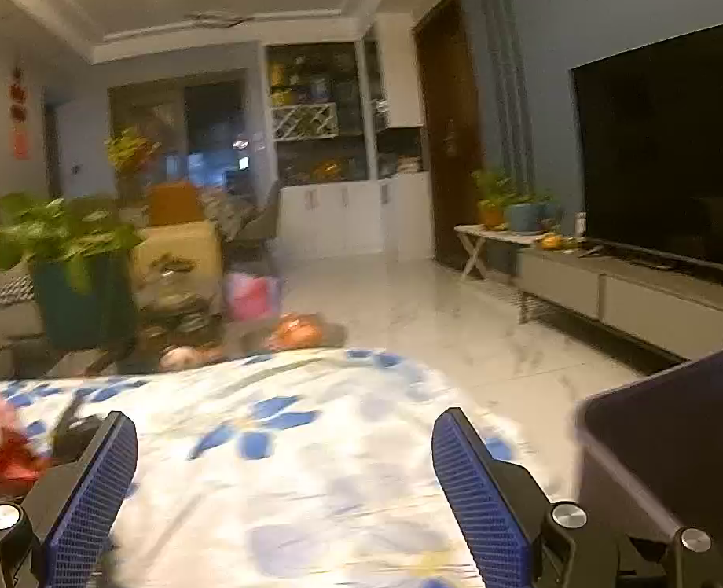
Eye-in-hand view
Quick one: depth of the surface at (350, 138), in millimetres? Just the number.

5036

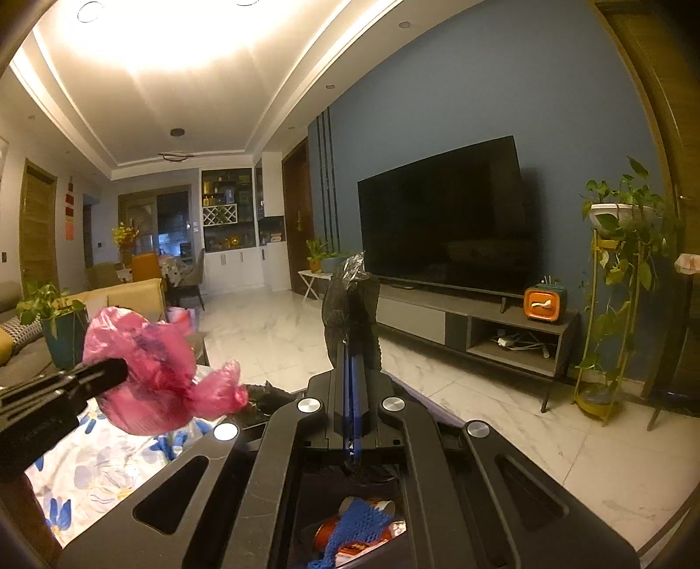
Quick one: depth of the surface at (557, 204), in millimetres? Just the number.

1040

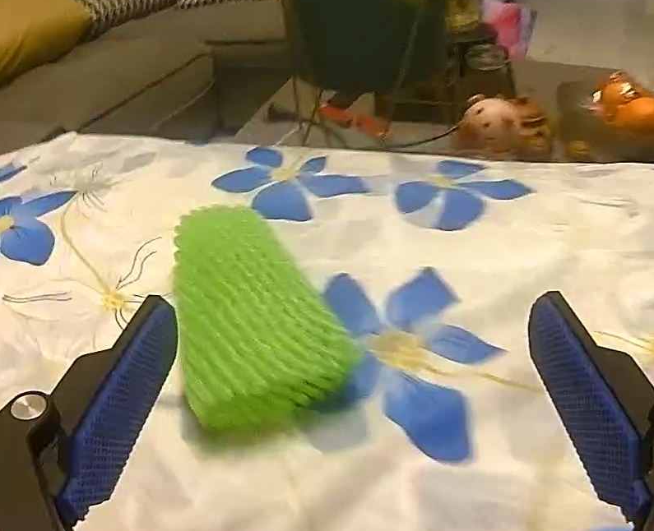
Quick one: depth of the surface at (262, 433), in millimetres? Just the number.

170

